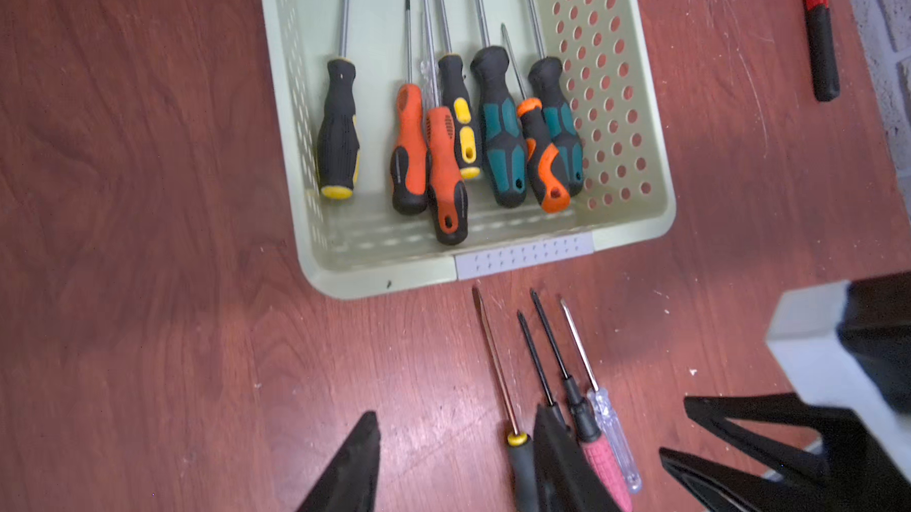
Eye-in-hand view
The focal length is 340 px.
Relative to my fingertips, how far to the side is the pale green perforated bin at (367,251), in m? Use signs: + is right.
-0.063
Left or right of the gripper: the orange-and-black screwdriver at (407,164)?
left
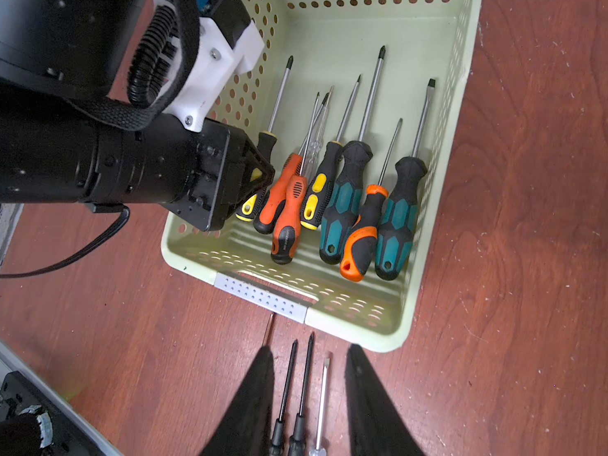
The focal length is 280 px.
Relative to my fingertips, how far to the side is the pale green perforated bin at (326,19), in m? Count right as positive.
0.009
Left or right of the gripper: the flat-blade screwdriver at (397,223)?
right
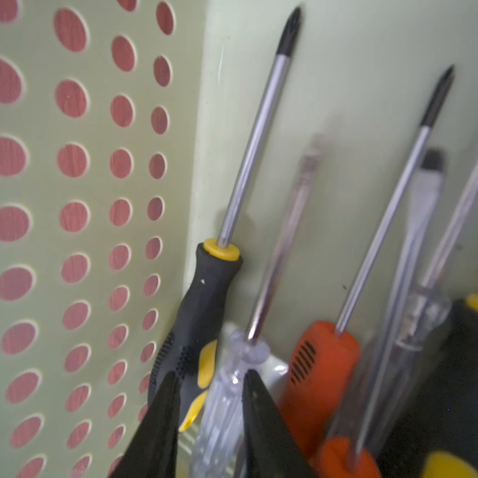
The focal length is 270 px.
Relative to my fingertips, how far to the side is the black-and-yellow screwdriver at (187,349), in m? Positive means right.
-0.012
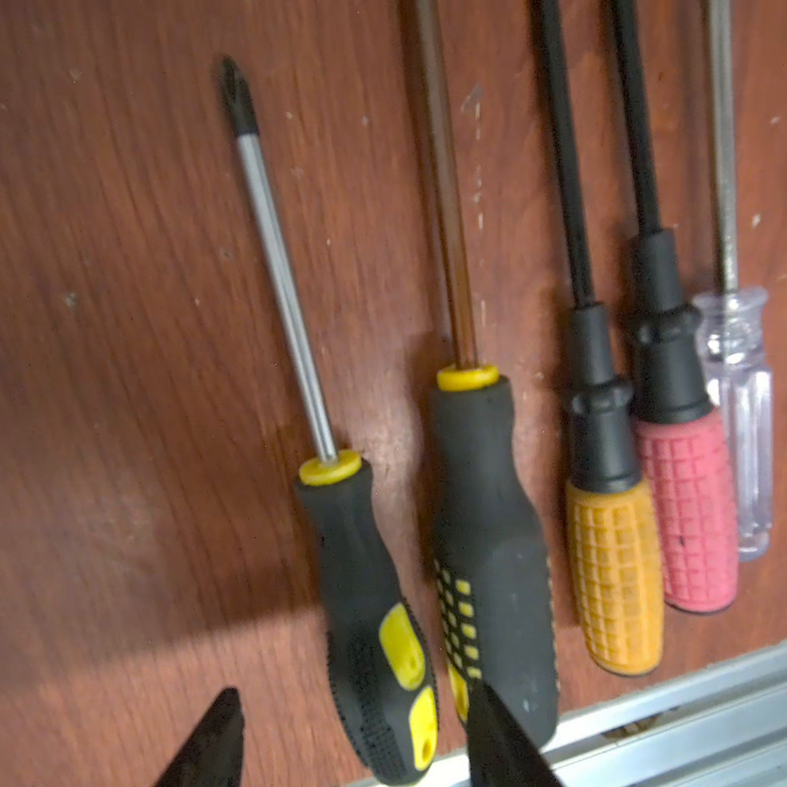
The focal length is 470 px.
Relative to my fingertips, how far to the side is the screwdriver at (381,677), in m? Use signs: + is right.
0.004
